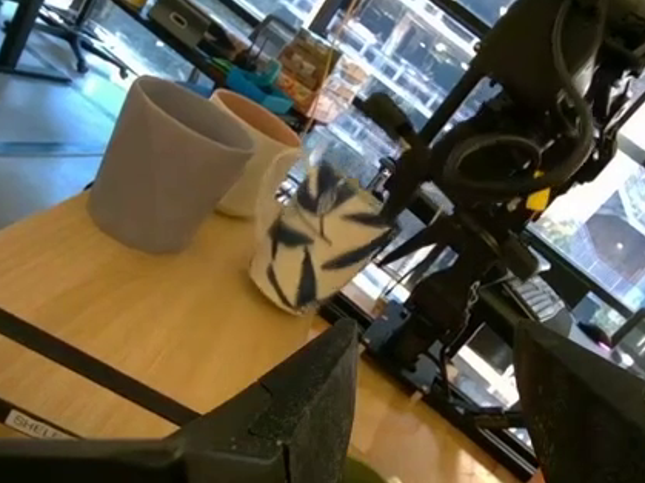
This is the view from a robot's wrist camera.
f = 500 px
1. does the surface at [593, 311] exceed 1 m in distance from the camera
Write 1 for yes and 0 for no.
1
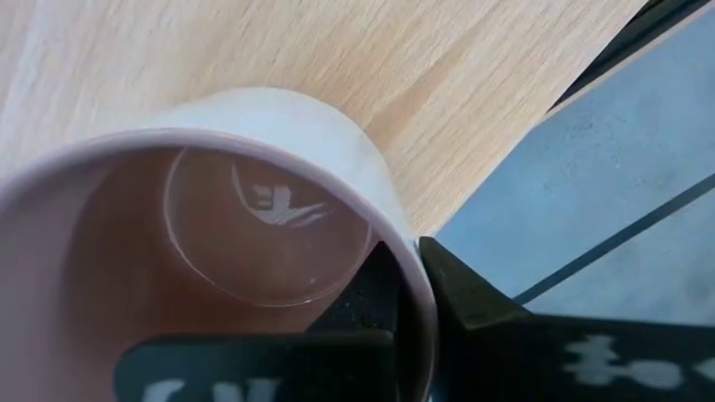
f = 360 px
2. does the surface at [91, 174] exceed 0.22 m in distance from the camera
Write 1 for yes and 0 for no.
0
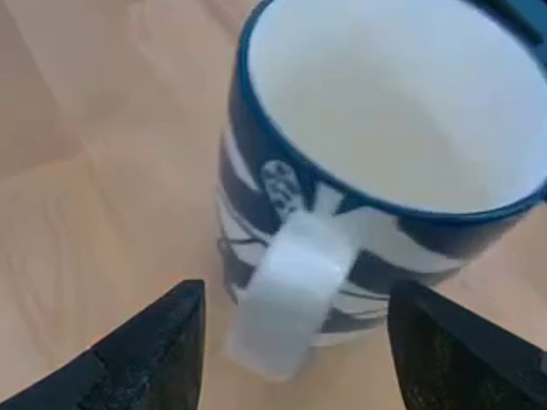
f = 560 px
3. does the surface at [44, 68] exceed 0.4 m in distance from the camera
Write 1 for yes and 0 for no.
0
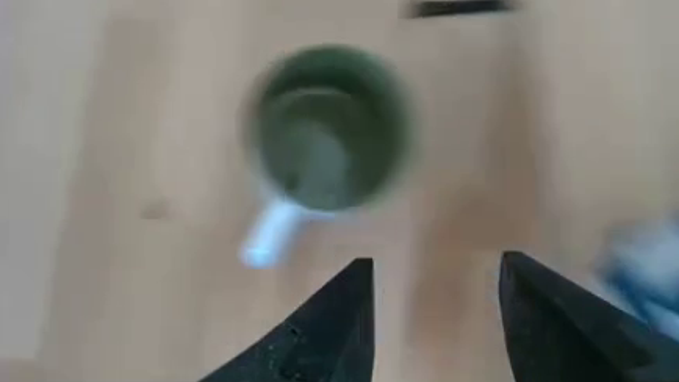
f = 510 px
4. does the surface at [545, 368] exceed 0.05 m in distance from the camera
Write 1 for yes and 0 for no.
1
